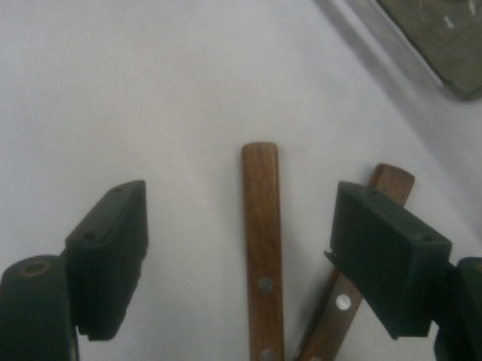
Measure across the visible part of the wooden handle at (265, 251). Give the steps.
True span ~ 1.4 cm
Opposite edges: (247, 252), (280, 251)
Apparent span = sqrt((280 - 247)**2 + (252 - 251)**2) = 33 px
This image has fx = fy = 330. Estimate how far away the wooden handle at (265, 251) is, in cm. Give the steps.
Distance = focal length * true span / apparent span = 330 * 1.4 / 33 = 14.0 cm
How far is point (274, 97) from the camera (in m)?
0.161
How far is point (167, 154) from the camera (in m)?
0.161
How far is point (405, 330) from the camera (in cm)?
7.1
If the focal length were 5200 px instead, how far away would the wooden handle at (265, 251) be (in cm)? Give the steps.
Distance = focal length * true span / apparent span = 5200 * 1.4 / 33 = 220.6 cm
